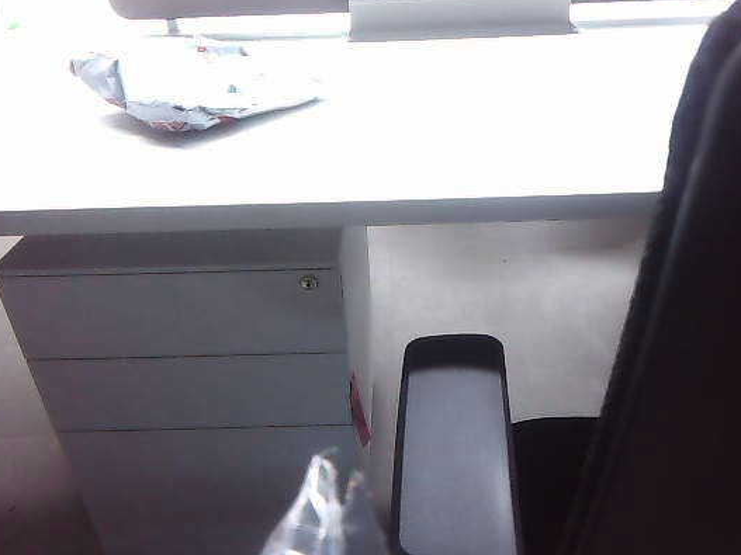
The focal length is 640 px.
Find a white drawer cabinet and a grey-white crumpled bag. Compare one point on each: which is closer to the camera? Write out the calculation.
White drawer cabinet: at (183, 384), depth ≈ 82.5 cm
Grey-white crumpled bag: at (197, 89), depth ≈ 69.7 cm
Depths: 69.7 < 82.5
Answer: grey-white crumpled bag
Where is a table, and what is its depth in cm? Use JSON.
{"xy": [401, 144], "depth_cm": 63.7}
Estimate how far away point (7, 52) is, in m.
1.056
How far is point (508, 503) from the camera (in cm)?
41.0
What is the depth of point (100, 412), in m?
0.851
